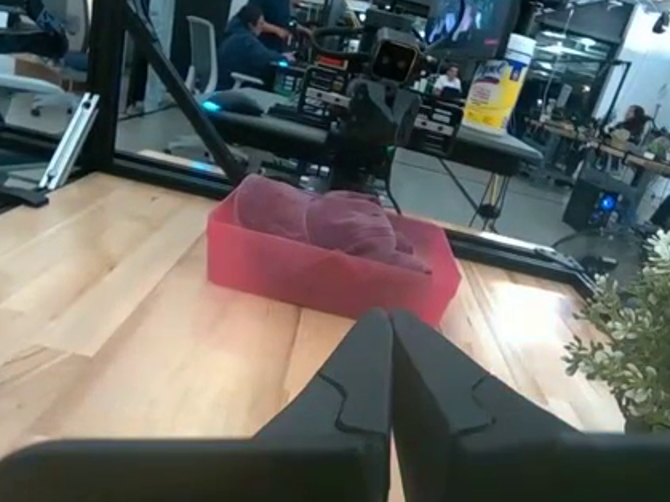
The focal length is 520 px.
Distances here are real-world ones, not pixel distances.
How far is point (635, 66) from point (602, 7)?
639 millimetres

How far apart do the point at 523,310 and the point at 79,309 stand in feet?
1.63

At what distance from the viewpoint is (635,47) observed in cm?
470.7

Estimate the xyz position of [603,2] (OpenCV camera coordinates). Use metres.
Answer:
(2.507, -2.319, 4.741)

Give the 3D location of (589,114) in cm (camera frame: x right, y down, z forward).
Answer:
(245.0, -131.7, 492.9)

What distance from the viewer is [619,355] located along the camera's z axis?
28.0 cm

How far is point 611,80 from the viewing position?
4.82 metres

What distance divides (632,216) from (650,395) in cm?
506.4

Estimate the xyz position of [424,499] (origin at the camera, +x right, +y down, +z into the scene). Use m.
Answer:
(0.013, 0.037, 0.077)

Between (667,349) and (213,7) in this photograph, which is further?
(213,7)

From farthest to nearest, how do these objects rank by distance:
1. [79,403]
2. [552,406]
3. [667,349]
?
[552,406] > [79,403] > [667,349]

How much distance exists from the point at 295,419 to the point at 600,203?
5272 mm

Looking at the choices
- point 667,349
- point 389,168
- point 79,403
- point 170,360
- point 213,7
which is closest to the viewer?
point 667,349

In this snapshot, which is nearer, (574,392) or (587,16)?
(574,392)

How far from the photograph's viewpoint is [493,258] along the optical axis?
0.79 m

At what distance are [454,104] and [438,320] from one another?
25.4 centimetres

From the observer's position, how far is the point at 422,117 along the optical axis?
594 millimetres

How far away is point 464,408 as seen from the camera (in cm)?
6.5

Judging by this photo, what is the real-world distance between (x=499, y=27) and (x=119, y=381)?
90.2 centimetres

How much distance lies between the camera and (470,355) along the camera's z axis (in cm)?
51.0

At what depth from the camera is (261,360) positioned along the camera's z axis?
41.9cm

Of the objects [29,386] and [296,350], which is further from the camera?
[296,350]

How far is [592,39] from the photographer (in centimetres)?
482.8
